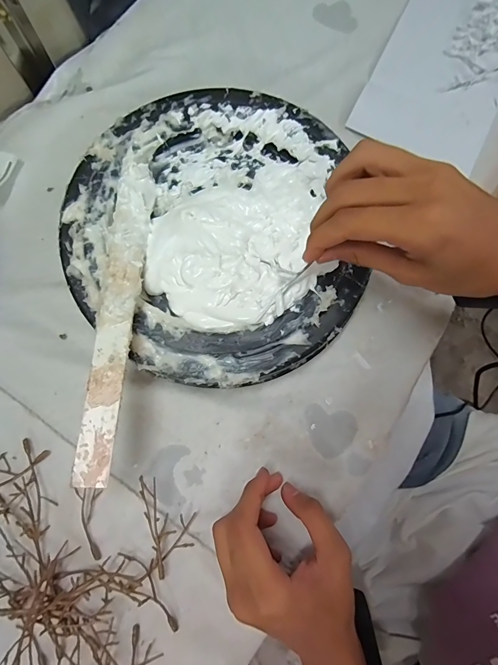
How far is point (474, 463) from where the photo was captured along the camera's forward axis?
377 mm

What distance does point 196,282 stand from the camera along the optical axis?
0.29 metres

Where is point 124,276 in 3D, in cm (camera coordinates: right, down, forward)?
(-10.1, -4.6, 28.1)

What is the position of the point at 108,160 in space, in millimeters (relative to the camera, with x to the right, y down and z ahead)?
(-128, -156, 316)

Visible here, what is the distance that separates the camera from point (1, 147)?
0.35 m

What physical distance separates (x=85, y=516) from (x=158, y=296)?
7.70 inches

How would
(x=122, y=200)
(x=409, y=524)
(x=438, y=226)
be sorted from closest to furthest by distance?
1. (x=438, y=226)
2. (x=122, y=200)
3. (x=409, y=524)

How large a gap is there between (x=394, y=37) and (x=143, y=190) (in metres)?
0.36

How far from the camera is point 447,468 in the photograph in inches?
14.91

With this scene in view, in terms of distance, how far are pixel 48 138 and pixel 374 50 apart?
38.1cm

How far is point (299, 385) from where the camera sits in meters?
0.32

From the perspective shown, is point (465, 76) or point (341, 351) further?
point (465, 76)

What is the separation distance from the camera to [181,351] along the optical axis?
0.935ft

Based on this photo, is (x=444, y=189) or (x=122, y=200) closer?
(x=444, y=189)

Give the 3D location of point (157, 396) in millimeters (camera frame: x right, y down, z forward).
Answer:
(-83, 58, 316)

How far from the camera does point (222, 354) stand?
0.935ft

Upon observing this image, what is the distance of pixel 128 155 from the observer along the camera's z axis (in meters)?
0.32

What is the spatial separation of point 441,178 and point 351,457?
0.731 ft

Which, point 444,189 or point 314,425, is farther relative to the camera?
point 314,425

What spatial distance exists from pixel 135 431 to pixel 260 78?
1.344ft

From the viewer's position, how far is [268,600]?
0.746ft

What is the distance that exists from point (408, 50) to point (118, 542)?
0.59 metres

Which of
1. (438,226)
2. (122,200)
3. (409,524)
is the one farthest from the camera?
(409,524)
